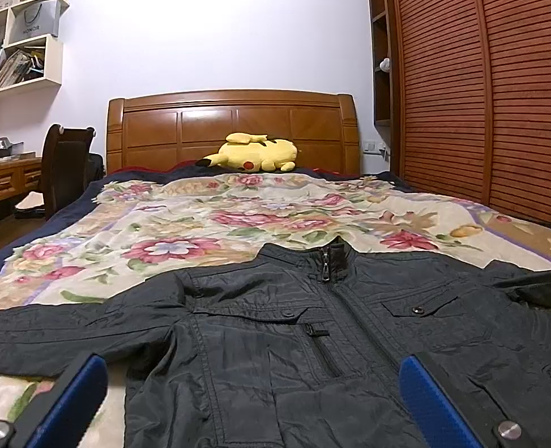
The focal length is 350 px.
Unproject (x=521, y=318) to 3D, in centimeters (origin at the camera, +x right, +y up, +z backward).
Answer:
(32.4, -11.4, -35.8)

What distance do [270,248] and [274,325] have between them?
0.236 m

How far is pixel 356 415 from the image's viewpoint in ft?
0.775

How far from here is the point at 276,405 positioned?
256mm

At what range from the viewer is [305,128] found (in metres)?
1.976

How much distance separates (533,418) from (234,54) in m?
2.128

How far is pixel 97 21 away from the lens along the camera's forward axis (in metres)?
1.690

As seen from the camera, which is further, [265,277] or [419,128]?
[419,128]

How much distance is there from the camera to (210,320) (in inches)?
14.31

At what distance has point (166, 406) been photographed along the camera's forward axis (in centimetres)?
24.7

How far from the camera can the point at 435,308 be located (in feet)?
1.405

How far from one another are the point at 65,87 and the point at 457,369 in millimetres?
2295

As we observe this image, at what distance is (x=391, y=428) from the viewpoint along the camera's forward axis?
0.215 meters

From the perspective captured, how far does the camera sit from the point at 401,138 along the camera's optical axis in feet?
5.655

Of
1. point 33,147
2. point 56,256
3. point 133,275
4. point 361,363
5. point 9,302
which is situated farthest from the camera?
point 33,147

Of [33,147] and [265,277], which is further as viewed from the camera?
[33,147]

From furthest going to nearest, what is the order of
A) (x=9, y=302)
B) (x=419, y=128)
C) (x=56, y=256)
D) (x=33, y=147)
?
(x=33, y=147), (x=419, y=128), (x=56, y=256), (x=9, y=302)

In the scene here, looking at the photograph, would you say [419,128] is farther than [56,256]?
Yes

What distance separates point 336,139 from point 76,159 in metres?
1.421

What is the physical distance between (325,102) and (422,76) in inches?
26.49

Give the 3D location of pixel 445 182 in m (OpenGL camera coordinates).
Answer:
(0.735, 0.192, -1.377)

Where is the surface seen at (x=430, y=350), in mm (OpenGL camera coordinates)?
(171, -133, -334)

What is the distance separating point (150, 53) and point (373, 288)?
1.940m
